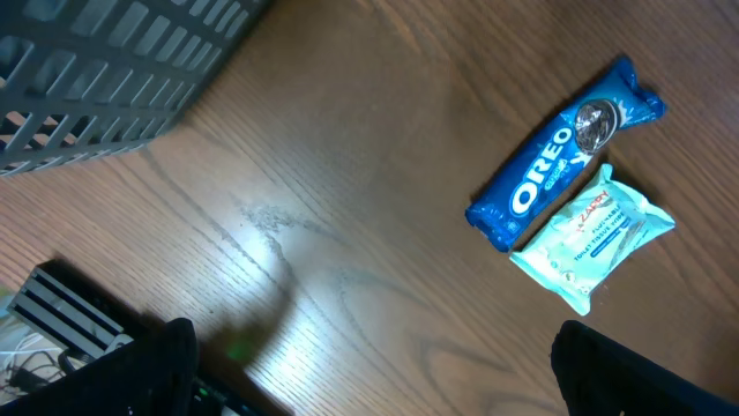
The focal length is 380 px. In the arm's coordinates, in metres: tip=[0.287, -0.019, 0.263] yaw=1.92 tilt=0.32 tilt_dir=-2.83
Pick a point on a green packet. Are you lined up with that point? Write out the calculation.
Green packet: pixel (609, 221)
Where the gripper would land: (367, 205)
Error right in the picture ≈ 0.209 m
Error up in the picture ≈ -0.006 m
Picture right, in the arm's axes = (cos(yaw), sin(yaw)) = (cos(1.92), sin(1.92)) = (-0.342, 0.940)
Picture up, in the arm's axes = (-sin(yaw), cos(yaw)) = (-0.940, -0.342)
Move = error right × picture right + error up × picture up = 0.209 × (-0.342, 0.940) + (-0.006) × (-0.940, -0.342) = (-0.066, 0.199) m
New position = tip + move = (0.287, -0.019) + (-0.066, 0.199) = (0.221, 0.180) m
Distance to move = √((-0.066)² + 0.199²) = 0.210 m
Lined up (within 0.02 m)? 0.210 ≥ 0.02, so no
